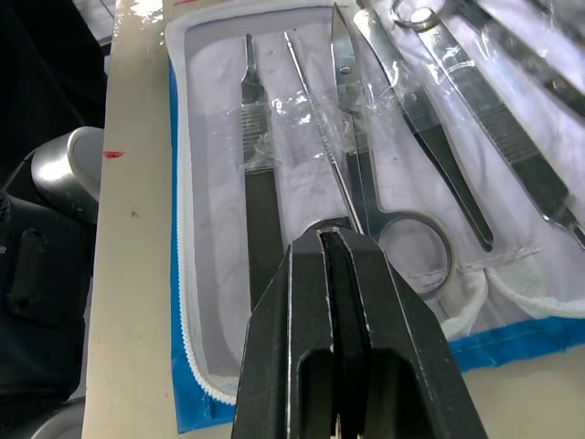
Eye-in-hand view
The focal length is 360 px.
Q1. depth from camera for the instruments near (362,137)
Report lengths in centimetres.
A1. 12.8

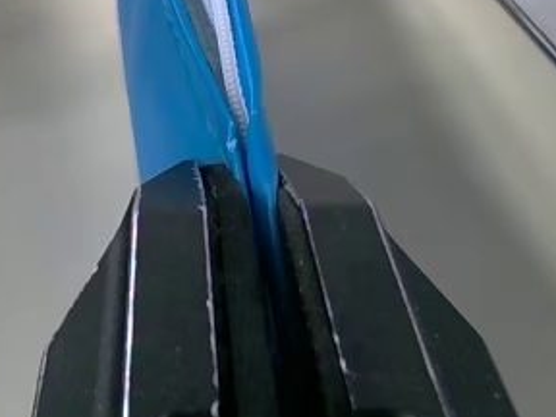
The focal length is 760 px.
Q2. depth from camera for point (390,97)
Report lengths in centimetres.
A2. 20.4

